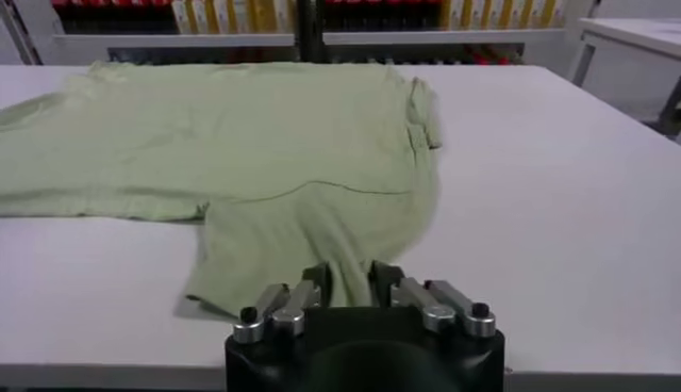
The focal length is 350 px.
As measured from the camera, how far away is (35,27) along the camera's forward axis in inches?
49.12

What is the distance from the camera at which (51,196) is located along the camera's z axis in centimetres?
34.9

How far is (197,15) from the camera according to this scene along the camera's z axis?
1.218m

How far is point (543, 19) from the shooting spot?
1.251 metres

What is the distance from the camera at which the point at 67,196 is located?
349 mm

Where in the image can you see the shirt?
(266, 139)
